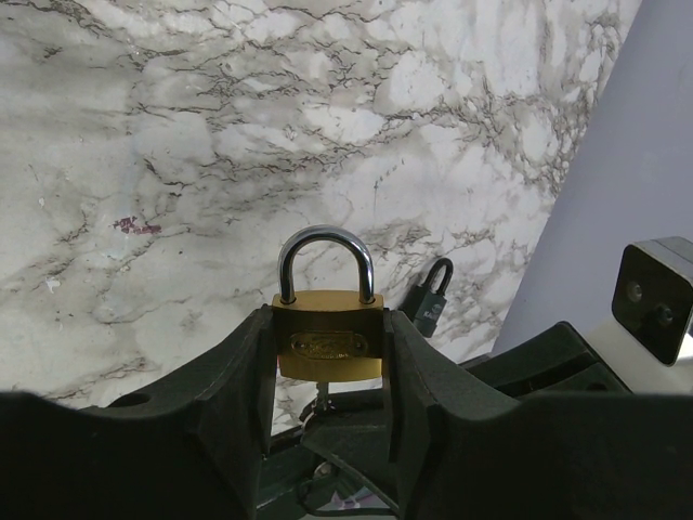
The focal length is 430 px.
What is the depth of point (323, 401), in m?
0.168
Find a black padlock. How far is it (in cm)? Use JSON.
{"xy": [422, 306], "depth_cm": 44.7}
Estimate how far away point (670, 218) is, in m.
0.558
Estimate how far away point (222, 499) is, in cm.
7.6
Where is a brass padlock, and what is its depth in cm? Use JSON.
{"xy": [328, 330], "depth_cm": 13.8}
